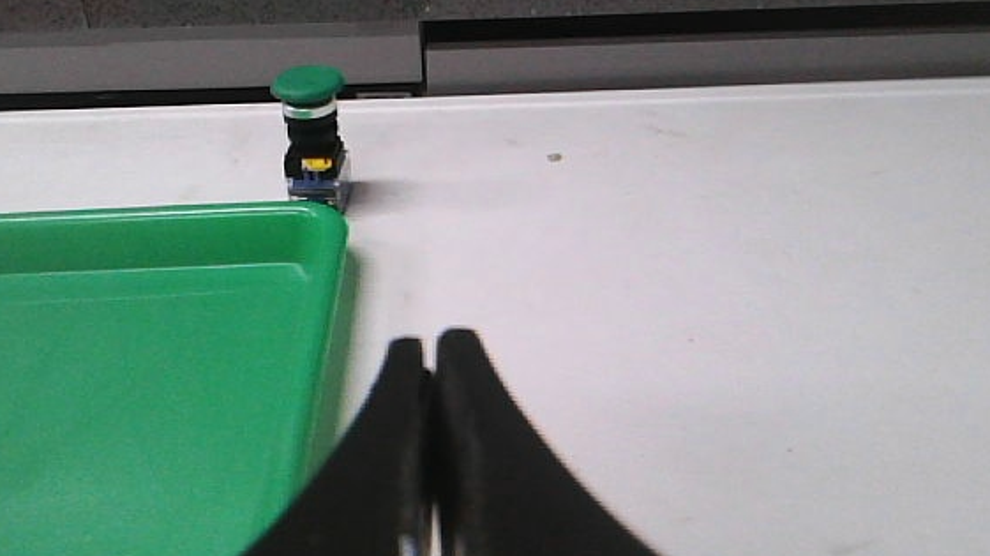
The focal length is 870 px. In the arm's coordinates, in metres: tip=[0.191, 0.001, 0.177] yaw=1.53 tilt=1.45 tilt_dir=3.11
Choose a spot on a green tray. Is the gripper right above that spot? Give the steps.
Green tray: pixel (97, 382)
Spot straight below the gripper: below the picture
Gap right in the picture ~ -0.155 m
Gap up in the picture ~ 0.199 m
Picture right, in the arm's axes = (cos(yaw), sin(yaw)) = (cos(1.53), sin(1.53)) = (0.041, 0.999)
Picture up, in the arm's axes = (-sin(yaw), cos(yaw)) = (-0.999, 0.041)
Move = gap right * picture right + gap up * picture up = -0.155 * (0.041, 0.999) + 0.199 * (-0.999, 0.041) = (-0.205, -0.147) m
Target = tip + move = (0.191, 0.001) + (-0.205, -0.147) = (-0.014, -0.146) m
Distance to move = sqrt((-0.205)**2 + (-0.147)**2) = 0.252 m
Lined up (within 0.02 m)? 0.252 >= 0.02, so no
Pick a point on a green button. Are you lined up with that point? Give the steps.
Green button: pixel (304, 85)
Spot straight below the gripper: below the picture
Gap right in the picture ~ -0.074 m
Gap up in the picture ~ 0.328 m
Picture right, in the arm's axes = (cos(yaw), sin(yaw)) = (cos(1.53), sin(1.53)) = (0.041, 0.999)
Picture up, in the arm's axes = (-sin(yaw), cos(yaw)) = (-0.999, 0.041)
Move = gap right * picture right + gap up * picture up = -0.074 * (0.041, 0.999) + 0.328 * (-0.999, 0.041) = (-0.331, -0.060) m
Target = tip + move = (0.191, 0.001) + (-0.331, -0.060) = (-0.140, -0.059) m
Distance to move = sqrt((-0.331)**2 + (-0.060)**2) = 0.336 m
Lined up (within 0.02 m)? 0.336 >= 0.02, so no
